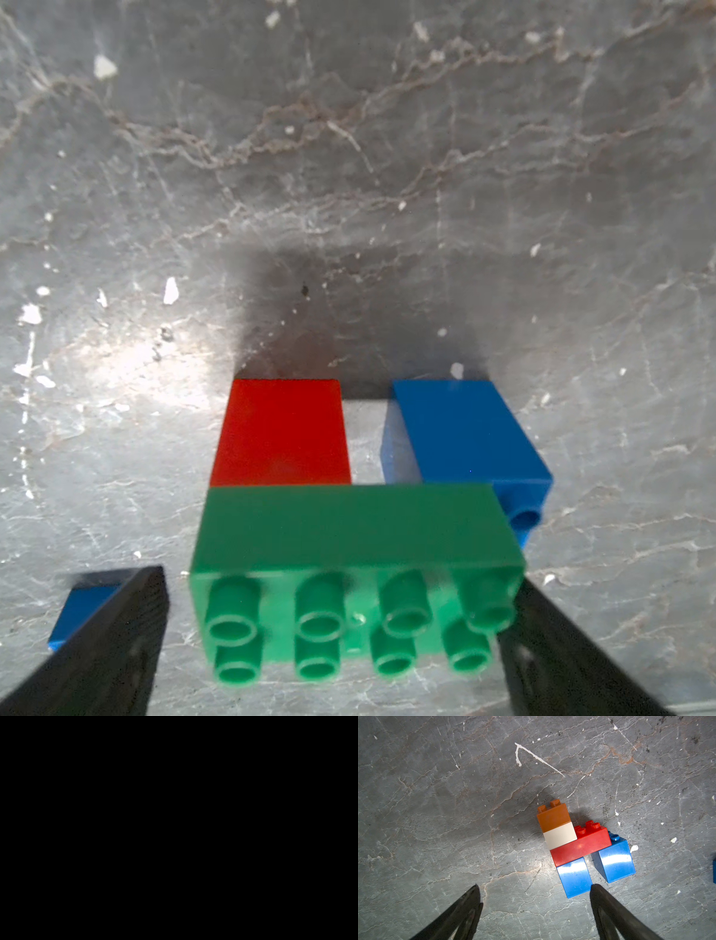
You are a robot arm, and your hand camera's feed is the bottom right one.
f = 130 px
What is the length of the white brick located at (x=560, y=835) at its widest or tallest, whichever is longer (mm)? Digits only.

31

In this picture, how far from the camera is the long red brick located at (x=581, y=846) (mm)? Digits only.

131

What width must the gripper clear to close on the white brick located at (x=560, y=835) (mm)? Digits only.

18

